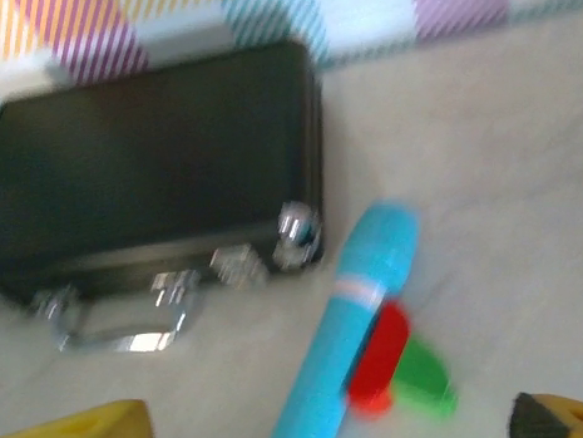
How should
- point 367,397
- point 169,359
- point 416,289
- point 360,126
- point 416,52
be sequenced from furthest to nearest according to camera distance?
point 416,52, point 360,126, point 169,359, point 416,289, point 367,397

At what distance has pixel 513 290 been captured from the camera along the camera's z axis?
29.8 cm

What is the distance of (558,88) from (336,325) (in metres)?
0.271

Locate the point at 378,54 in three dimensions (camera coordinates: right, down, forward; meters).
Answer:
(0.084, -0.159, 0.479)

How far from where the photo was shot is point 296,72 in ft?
1.250

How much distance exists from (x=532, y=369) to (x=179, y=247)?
0.223 m

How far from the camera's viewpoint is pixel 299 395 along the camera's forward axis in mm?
266

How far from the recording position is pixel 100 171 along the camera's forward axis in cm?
37.5

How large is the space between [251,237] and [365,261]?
0.071 meters

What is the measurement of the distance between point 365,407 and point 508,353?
0.091 m

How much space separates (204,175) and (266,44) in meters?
0.140

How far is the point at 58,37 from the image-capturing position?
0.484 m

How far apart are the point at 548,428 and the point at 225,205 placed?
26.1 centimetres

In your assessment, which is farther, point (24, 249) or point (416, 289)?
point (24, 249)

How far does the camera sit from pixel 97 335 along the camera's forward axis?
362mm

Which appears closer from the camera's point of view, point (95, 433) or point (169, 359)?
point (95, 433)

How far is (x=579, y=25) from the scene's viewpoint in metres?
0.417

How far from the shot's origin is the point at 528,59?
412 millimetres

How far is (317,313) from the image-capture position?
32.8 centimetres

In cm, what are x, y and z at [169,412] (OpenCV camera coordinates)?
(-7.8, 12.5, 31.8)

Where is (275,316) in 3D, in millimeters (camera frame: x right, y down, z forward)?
(-11, 67, 336)

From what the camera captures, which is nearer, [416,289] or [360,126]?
[416,289]

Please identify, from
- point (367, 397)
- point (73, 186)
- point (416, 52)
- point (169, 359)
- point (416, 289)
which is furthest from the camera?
point (416, 52)
